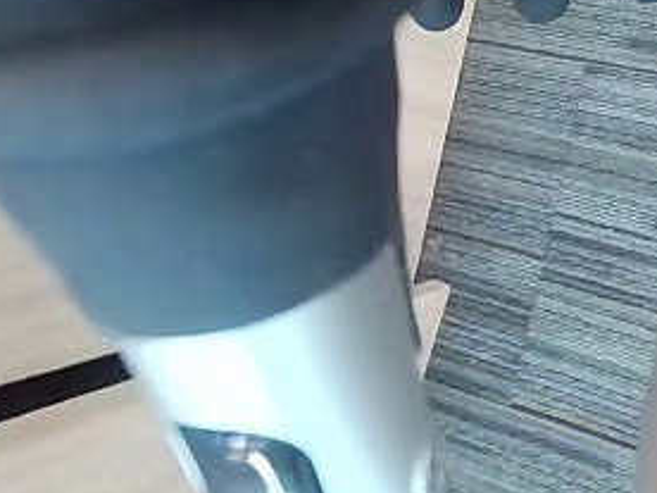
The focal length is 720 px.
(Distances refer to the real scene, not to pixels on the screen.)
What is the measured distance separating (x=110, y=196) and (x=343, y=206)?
0.015 meters

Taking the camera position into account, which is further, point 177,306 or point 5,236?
point 5,236

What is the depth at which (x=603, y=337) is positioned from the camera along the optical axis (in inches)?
23.58

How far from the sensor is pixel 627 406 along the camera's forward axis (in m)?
0.593

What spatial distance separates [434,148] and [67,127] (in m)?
0.623

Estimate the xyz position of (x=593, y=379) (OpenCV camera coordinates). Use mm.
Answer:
(228, 116, 606)

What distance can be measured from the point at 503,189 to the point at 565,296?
11.0cm

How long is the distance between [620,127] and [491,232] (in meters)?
0.149

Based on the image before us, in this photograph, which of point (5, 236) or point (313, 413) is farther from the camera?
point (5, 236)

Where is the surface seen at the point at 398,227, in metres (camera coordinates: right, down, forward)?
(0.006, -0.002, 0.062)

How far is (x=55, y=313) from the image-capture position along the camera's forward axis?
0.308 metres

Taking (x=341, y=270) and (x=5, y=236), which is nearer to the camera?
(x=341, y=270)

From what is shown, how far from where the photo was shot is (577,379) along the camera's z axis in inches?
24.19

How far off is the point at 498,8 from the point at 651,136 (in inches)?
7.12

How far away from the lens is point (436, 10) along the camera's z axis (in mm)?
163

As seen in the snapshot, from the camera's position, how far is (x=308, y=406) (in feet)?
0.189

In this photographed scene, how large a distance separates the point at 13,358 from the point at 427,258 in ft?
1.434

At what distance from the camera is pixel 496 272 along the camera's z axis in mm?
645

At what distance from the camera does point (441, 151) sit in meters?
0.661

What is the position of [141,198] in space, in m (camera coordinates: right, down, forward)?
(-0.012, -0.003, 0.049)

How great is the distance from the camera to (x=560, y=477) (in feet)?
2.067
